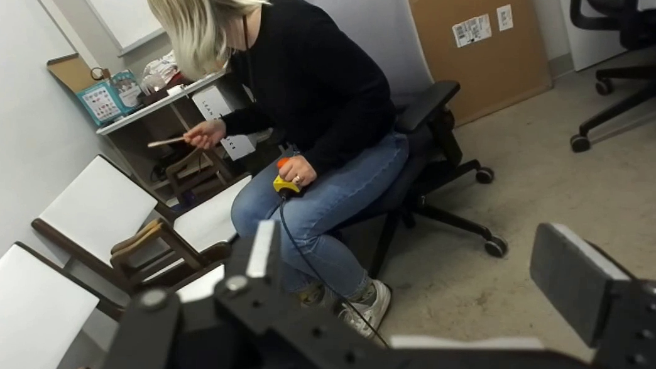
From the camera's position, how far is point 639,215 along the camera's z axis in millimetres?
1459

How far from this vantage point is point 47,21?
221.2cm

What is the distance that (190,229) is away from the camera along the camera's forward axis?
193.7cm

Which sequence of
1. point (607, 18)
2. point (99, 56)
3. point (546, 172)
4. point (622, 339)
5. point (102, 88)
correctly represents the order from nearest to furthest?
point (622, 339), point (607, 18), point (546, 172), point (102, 88), point (99, 56)

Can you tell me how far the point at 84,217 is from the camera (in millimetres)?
1793

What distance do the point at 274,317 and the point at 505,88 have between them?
2426 millimetres

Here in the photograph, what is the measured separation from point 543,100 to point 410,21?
1.34 metres

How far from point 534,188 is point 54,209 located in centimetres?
182.3

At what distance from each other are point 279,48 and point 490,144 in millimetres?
1380

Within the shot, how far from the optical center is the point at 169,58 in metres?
2.21

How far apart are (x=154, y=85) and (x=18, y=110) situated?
22.27 inches

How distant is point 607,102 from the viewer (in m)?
2.01

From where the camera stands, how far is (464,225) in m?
1.65

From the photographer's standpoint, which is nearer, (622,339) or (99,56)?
(622,339)

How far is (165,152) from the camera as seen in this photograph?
8.641 ft

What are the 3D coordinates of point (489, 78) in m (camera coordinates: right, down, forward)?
(0.791, -0.521, 2.274)

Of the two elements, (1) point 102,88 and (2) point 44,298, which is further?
(1) point 102,88

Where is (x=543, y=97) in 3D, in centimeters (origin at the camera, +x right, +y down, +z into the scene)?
(105.4, -42.8, 227.8)

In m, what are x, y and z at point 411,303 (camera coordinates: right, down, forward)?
(0.290, 0.412, 1.606)

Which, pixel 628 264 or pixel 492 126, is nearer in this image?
pixel 628 264

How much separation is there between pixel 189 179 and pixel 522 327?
160.0 cm

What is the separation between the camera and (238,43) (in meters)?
1.16

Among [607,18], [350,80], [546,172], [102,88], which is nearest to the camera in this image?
[350,80]
